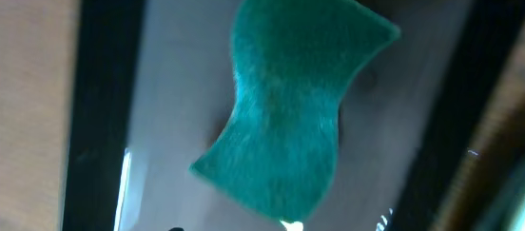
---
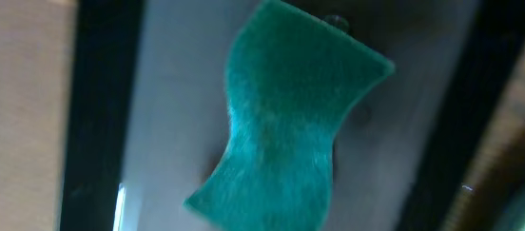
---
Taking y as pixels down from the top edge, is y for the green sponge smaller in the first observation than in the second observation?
yes
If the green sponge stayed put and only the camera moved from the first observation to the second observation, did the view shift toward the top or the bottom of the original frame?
the top
